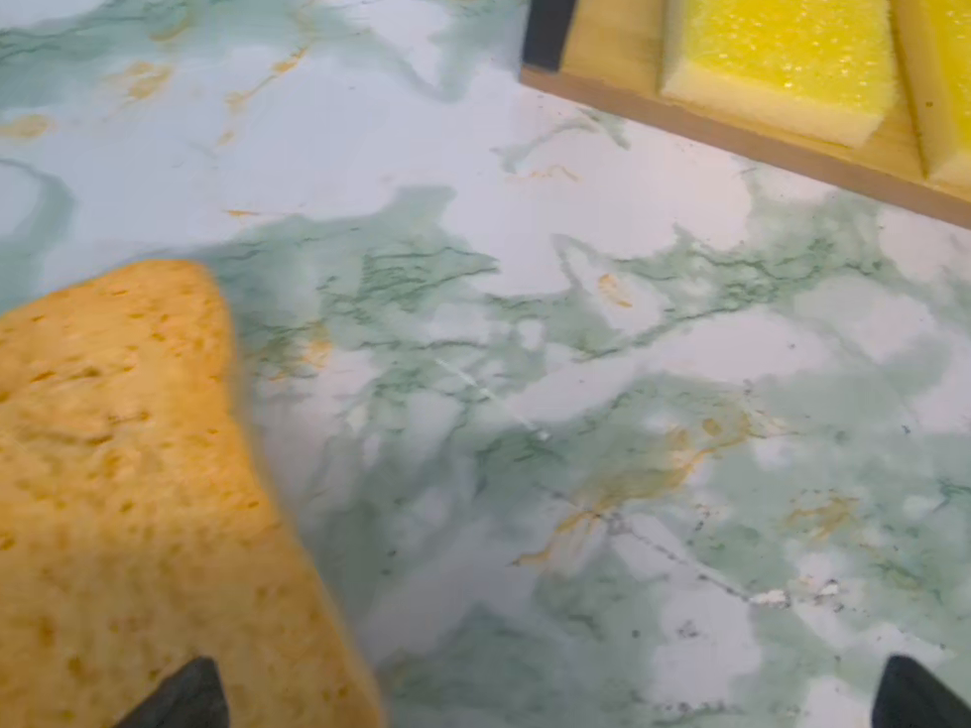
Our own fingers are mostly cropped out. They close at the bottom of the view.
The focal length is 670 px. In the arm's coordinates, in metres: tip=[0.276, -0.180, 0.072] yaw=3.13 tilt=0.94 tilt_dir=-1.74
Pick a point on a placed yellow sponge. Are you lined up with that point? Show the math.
Placed yellow sponge: at (779, 44)
Spot straight below the gripper: (481, 685)
Gap right in the picture ≈ 0.078 m
Gap up in the picture ≈ 0.160 m
Picture right, in the arm's axes = (cos(yaw), sin(yaw)) = (cos(3.13), sin(3.13)) = (-1.000, 0.012)
Picture up, in the arm's axes = (-sin(yaw), cos(yaw)) = (-0.012, -1.000)
Move = gap right · picture right + gap up · picture up = 0.078 · (-1.000, 0.012) + 0.160 · (-0.012, -1.000) = (-0.080, -0.159) m
Target = tip + move = (0.276, -0.180) + (-0.080, -0.159) = (0.196, -0.339) m
Length of the move = √((-0.080)² + (-0.159)²) = 0.178 m
Lined up (within 0.02 m)? 0.178 ≥ 0.02, so no
